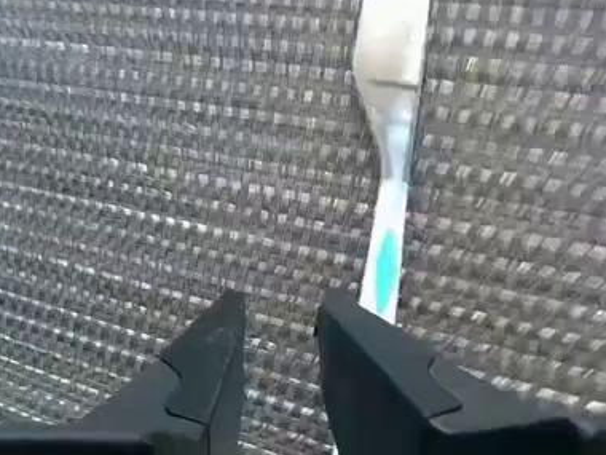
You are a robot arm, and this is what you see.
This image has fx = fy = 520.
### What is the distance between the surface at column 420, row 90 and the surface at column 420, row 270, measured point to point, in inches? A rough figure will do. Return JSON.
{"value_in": 2}

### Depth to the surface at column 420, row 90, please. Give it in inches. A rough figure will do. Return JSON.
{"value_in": 6}

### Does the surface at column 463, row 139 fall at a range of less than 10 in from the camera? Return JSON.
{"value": true}

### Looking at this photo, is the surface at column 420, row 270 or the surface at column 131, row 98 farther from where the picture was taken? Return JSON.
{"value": "surface at column 131, row 98"}

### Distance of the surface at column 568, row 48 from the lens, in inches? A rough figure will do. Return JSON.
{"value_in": 6}

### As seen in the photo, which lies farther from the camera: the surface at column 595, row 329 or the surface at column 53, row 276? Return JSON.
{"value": "surface at column 53, row 276"}

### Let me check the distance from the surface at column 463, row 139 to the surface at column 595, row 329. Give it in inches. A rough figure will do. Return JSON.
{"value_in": 2}

